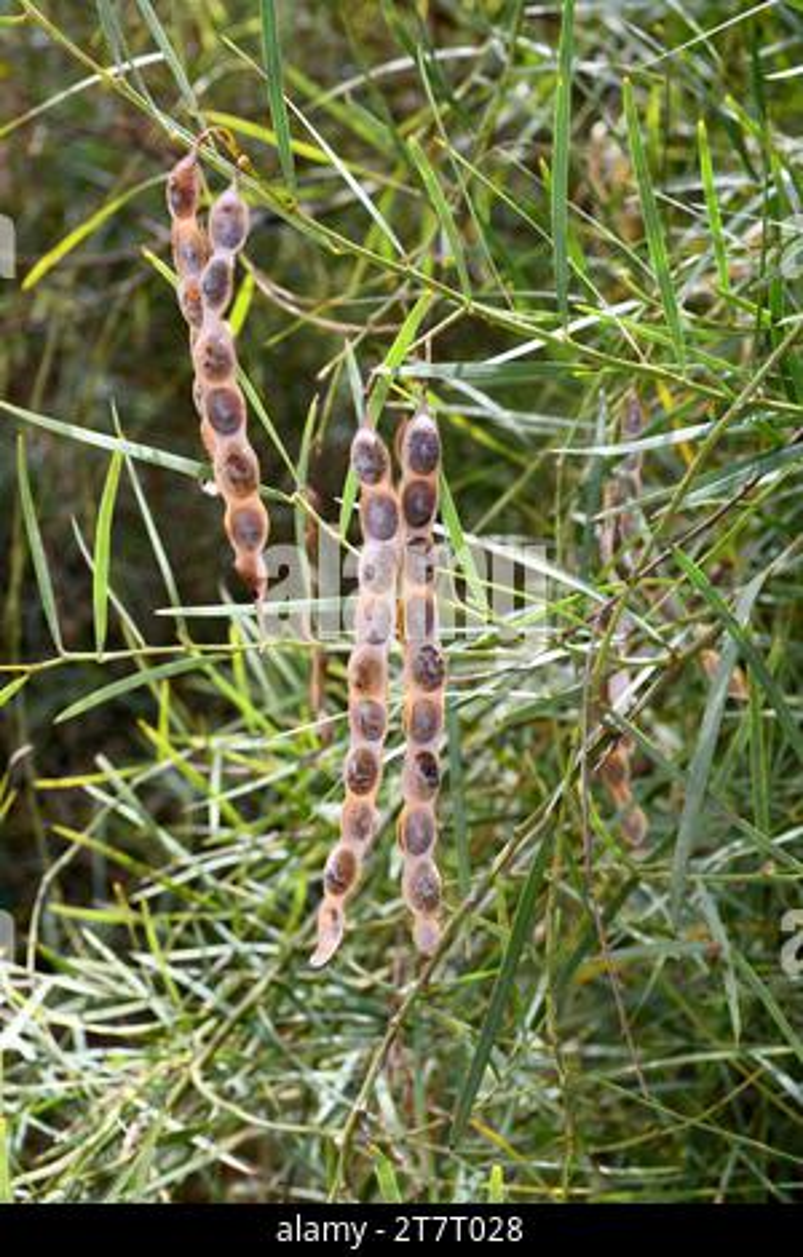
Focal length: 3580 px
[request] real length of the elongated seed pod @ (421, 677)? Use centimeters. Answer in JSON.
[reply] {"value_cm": 10.1}
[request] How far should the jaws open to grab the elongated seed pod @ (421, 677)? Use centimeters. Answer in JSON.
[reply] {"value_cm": 0.7}
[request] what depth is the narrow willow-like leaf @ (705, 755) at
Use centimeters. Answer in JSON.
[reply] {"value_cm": 71.1}
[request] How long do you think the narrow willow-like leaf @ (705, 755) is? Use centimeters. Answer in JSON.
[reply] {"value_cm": 7.1}
